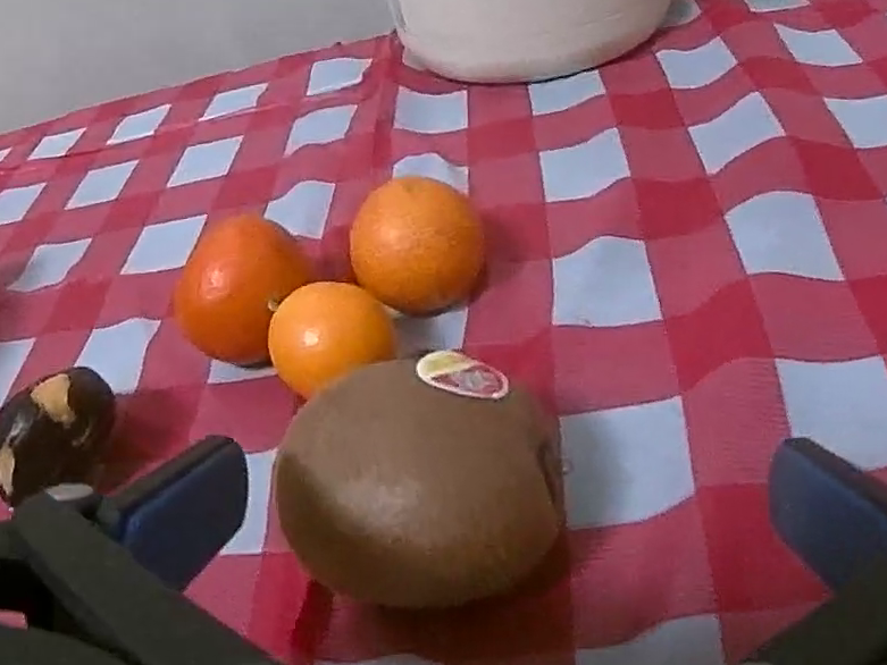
If I want a cropped picture showing the dark chestnut-like fruit located at (49, 430) without the brown kiwi located at (424, 497), should I cut from the right or left side?
Answer:
right
If a gripper meant to grasp the rightmost of the dark chestnut-like fruit located at (49, 430) or the brown kiwi located at (424, 497) in the image slipped onto the other one, which did it end up grasping?
Answer:
the dark chestnut-like fruit
